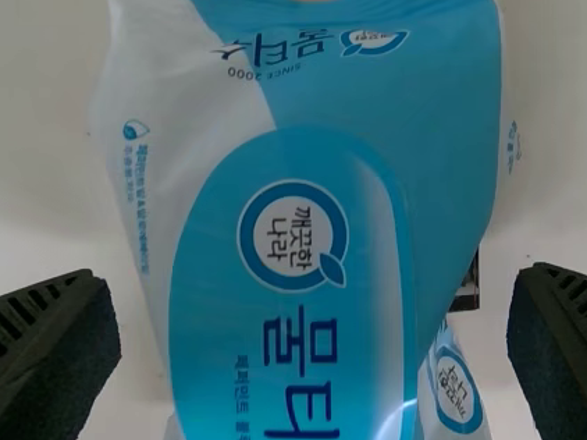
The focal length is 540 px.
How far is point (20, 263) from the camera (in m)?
0.160
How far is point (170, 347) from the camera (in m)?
0.097
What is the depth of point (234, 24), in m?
0.113
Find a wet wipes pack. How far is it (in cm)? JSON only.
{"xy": [302, 149], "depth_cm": 9.6}
